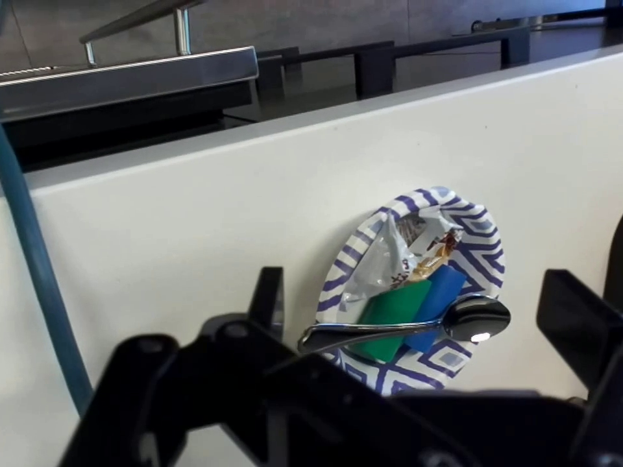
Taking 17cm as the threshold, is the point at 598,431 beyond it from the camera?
no
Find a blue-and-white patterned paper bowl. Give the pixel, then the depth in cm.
490,242, 31.6cm
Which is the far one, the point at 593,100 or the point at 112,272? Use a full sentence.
From the camera's viewpoint, the farther of the point at 593,100 and the point at 112,272 is the point at 593,100.
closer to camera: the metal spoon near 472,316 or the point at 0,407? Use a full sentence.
Between the point at 0,407 and the metal spoon near 472,316, the nearer to the camera turns out to be the point at 0,407.
